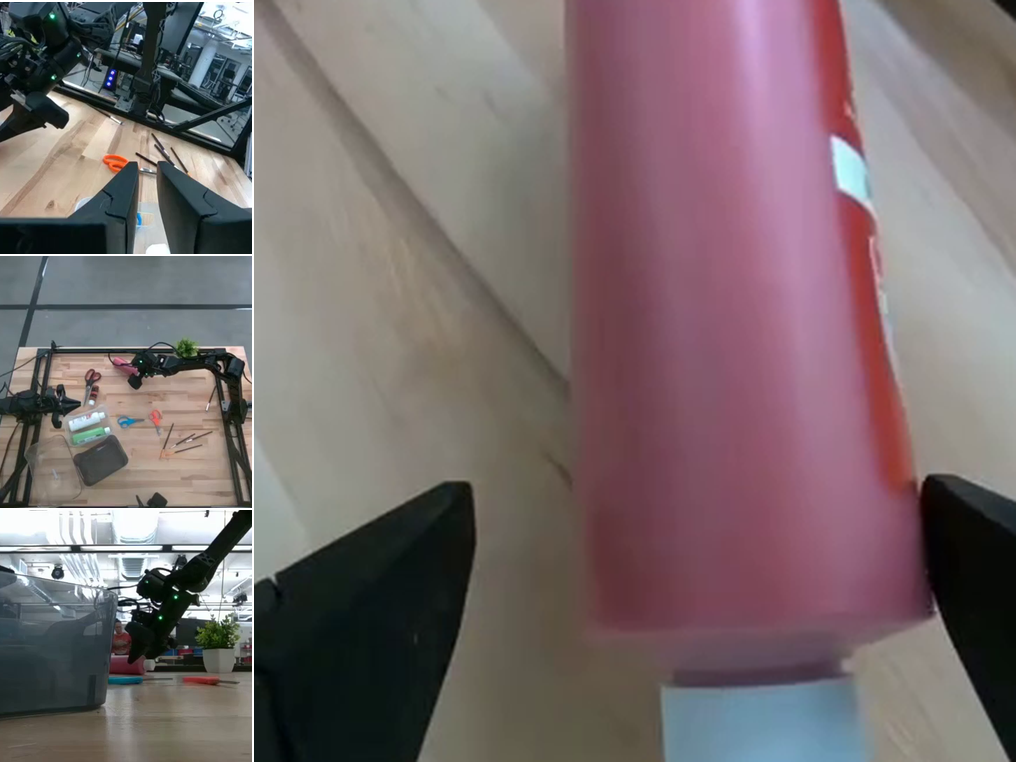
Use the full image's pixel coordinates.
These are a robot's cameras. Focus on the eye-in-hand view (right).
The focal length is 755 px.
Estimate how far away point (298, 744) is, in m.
0.062
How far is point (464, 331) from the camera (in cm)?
15.2
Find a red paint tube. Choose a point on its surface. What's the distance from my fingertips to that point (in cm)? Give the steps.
Where the fingertips would meet: at (719, 525), depth ≈ 10.9 cm
Red paint tube: at (733, 305), depth ≈ 9.9 cm
Ahead = object depth − fingertip depth = 9.9 − 10.9 = -1.0 cm
Right of the fingertips ≈ 0.1 cm
Down from the fingertips ≈ -3.1 cm
Straight-line distance = √(ahead² + right² + down²) = √((-1.0)² + 0.1² + (-3.1)²) = 3.3 cm
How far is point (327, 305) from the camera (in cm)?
15.4
